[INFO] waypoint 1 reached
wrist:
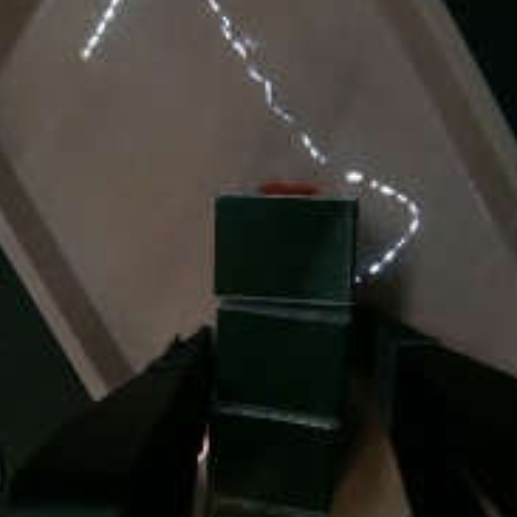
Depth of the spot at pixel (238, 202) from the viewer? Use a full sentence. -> From the lens, the spot at pixel (238, 202) is about 12.1 centimeters away.
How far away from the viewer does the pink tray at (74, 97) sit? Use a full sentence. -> The photo places the pink tray at (74, 97) at a depth of 16.6 centimeters.
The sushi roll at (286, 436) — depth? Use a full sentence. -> Along the camera's viewing axis, the sushi roll at (286, 436) is 11.9 centimeters out.
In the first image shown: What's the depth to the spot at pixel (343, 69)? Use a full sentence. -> The estimated depth of the spot at pixel (343, 69) from the camera is 15.1 centimeters.
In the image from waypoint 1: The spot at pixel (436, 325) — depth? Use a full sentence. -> The spot at pixel (436, 325) has a depth from the camera of 15.4 centimeters.
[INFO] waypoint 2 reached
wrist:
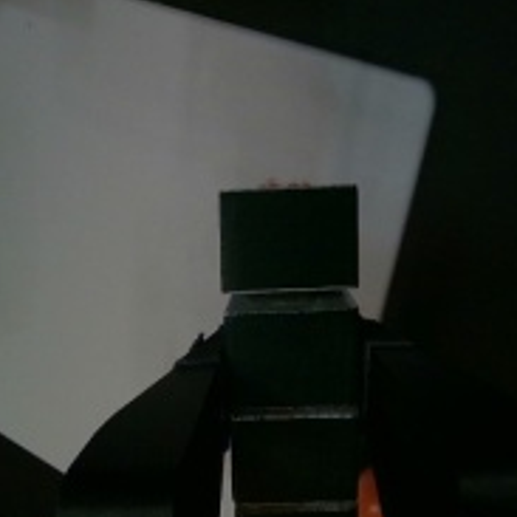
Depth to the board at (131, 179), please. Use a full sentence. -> The camera is separated from the board at (131, 179) by 28.9 centimeters.
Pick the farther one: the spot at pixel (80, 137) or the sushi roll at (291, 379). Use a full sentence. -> Between the spot at pixel (80, 137) and the sushi roll at (291, 379), the one lying at greater depth is the spot at pixel (80, 137).
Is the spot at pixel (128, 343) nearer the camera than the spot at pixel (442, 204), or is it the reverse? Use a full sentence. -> Of the spot at pixel (128, 343) and the spot at pixel (442, 204), the camera is closer to the spot at pixel (442, 204).
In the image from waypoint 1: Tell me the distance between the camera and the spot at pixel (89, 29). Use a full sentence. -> The distance from the camera to the spot at pixel (89, 29) is 16.3 centimeters.
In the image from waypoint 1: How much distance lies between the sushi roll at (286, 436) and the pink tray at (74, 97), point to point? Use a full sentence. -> In the real scene, the sushi roll at (286, 436) and the pink tray at (74, 97) are separated by 12.0 centimeters, point to point.
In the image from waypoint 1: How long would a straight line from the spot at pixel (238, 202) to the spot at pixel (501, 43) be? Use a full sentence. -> The spot at pixel (238, 202) and the spot at pixel (501, 43) are 9.7 centimeters apart.
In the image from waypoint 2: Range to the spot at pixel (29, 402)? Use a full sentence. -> Looking through the camera, the spot at pixel (29, 402) is about 37.2 centimeters away.
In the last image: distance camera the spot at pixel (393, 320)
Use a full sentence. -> The estimated depth of the spot at pixel (393, 320) from the camera is 23.9 centimeters.
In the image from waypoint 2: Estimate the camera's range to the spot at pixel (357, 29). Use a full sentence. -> The photo places the spot at pixel (357, 29) at a depth of 22.1 centimeters.
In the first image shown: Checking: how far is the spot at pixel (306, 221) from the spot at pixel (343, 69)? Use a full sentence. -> A straight line from the spot at pixel (306, 221) to the spot at pixel (343, 69) would be 5.5 centimeters long.
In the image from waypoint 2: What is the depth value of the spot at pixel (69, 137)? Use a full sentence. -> Along the camera's viewing axis, the spot at pixel (69, 137) is 30.3 centimeters out.
